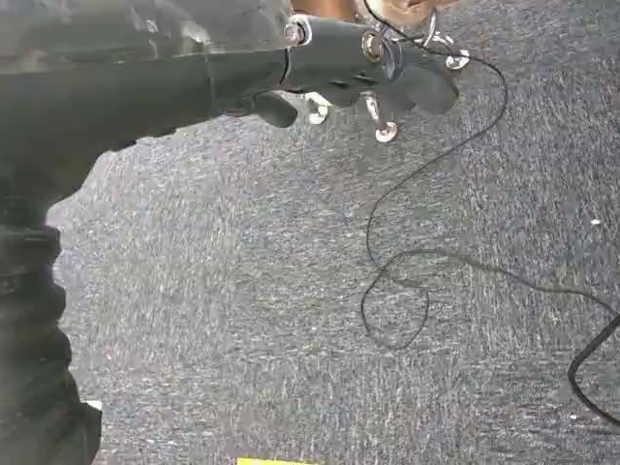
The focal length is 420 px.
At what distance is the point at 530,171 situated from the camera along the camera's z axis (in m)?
0.66

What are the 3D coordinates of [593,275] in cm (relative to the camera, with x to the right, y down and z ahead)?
(39.6, 6.0, 54.1)

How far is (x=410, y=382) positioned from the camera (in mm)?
633

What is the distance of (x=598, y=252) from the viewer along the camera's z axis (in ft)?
1.80

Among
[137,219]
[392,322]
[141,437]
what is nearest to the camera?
[392,322]

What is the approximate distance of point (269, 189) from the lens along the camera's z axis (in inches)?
39.85

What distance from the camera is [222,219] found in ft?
3.49

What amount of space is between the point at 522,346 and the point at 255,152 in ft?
2.59

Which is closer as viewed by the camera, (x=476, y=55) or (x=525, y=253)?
(x=525, y=253)

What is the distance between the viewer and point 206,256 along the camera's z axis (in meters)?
1.04

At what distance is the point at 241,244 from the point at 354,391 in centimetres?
44.9

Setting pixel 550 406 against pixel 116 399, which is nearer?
pixel 550 406

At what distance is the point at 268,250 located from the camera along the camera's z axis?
0.93m

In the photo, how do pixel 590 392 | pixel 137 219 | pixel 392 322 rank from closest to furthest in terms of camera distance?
pixel 590 392
pixel 392 322
pixel 137 219

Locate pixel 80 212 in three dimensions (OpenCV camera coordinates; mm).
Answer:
(-797, -70, 1528)

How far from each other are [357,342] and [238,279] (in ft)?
1.13

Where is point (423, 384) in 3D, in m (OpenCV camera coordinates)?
(0.175, 0.232, 0.619)

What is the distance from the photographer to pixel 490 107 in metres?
0.75

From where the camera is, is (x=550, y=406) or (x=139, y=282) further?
(x=139, y=282)

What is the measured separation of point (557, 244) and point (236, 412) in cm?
64.3

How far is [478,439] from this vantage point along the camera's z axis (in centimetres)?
54.6

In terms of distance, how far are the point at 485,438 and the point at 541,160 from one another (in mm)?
441

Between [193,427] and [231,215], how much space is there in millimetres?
479
